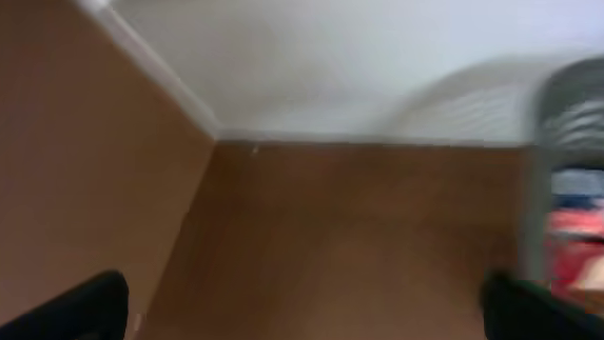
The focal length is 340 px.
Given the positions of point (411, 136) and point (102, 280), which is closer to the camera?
point (102, 280)

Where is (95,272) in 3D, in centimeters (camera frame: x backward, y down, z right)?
(-59.5, 17.4, -35.1)

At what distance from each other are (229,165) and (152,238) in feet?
0.71

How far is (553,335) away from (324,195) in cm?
59.0

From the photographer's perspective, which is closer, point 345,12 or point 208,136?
point 345,12

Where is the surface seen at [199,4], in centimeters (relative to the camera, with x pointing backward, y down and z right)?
(-48.7, -23.5, -14.4)

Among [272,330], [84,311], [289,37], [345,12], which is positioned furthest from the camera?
[272,330]

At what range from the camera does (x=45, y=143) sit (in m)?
0.53

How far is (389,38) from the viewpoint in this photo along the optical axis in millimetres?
448

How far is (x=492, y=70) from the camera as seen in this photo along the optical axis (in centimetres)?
44.3

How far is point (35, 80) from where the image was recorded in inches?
20.20

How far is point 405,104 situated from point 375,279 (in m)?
0.29

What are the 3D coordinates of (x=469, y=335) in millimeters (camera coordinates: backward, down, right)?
(-466, 231, 234)

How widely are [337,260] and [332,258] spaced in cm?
1.1

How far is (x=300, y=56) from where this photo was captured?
52.5 centimetres

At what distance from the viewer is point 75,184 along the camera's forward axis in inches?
22.29

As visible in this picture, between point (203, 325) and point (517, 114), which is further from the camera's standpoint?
point (203, 325)

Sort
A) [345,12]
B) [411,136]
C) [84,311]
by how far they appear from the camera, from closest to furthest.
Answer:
[84,311]
[345,12]
[411,136]

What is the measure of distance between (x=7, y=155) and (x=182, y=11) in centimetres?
31.8

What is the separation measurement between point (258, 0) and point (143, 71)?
12.43 inches

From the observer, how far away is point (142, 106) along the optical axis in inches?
25.93

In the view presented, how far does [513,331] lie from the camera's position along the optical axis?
0.267 feet

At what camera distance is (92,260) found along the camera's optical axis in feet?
1.94
